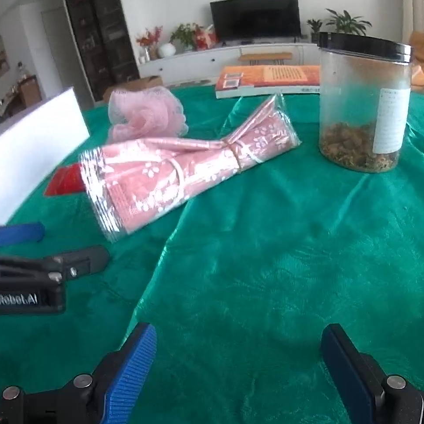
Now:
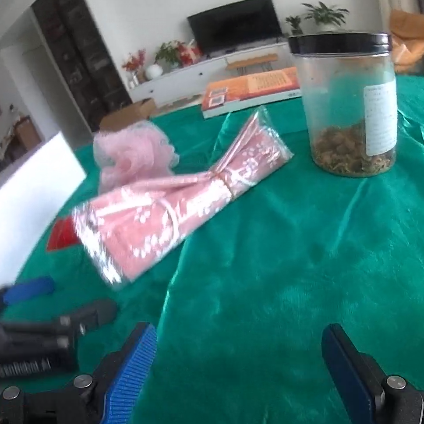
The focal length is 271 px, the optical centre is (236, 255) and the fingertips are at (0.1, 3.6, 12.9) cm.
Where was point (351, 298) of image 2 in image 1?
[346, 274]
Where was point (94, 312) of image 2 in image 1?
[87, 258]
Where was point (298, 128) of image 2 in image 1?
[309, 119]
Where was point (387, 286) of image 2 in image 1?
[380, 268]
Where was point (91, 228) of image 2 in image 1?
[97, 175]
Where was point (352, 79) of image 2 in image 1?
[371, 80]
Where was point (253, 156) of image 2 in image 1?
[265, 135]
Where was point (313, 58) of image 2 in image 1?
[338, 54]
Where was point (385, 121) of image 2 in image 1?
[395, 124]
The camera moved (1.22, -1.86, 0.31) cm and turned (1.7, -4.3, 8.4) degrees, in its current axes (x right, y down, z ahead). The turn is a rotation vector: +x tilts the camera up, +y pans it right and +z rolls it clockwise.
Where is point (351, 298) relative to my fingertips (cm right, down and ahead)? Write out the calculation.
In image 1: (346, 274)
Lens distortion: noticeable, but triangulation still works here
Without the rotation = (346, 274) rotated by (-1.7, 4.3, -8.4) degrees = (373, 264)
Disparity in y = 264 - 298 = -34 px
Pixels from centre = 264 - 255 = 9 px
Depth = (focal length * move down - pixels from centre * move ahead) / disparity = (271 * (-1.86) - 9 * 0.31) / (-34) = (-504.06 - 2.79) / (-34) = -506.85 / (-34) = 14.9 cm
Right of the camera: about 6.8 cm
Down from the camera: about 2.5 cm
From the fingertips = (right, down, depth) - fingertips = (6.8, 2.5, 14.9) - (0.1, 3.6, 12.9) = (6.7, -1.1, 2.0) cm
Between the fingers? no
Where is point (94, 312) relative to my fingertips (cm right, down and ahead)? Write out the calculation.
In image 1: (87, 258)
Lens distortion: too large to triangulate
Depth by eye: about 16.2 cm
Right of the camera: about -9.6 cm
Down from the camera: about 3.9 cm
From the fingertips = (right, down, depth) - fingertips = (-9.6, 3.9, 16.2) - (0.1, 3.6, 12.9) = (-9.7, 0.3, 3.3) cm
Between the fingers? no
